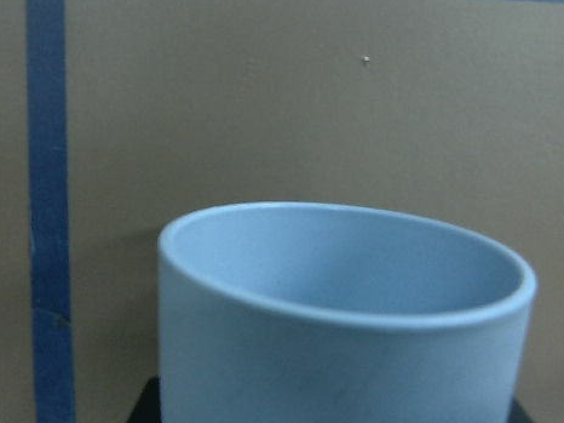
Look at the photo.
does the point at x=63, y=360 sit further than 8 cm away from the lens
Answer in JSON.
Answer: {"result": true}
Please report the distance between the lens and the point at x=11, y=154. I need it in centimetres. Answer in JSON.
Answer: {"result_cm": 14.6}
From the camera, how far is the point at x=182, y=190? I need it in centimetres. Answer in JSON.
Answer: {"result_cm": 15.8}
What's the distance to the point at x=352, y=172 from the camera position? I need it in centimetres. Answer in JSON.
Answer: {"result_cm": 17.0}
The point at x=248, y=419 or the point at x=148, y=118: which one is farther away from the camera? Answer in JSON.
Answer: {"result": "point at x=148, y=118"}
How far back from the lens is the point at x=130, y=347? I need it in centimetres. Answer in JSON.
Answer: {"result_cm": 15.6}
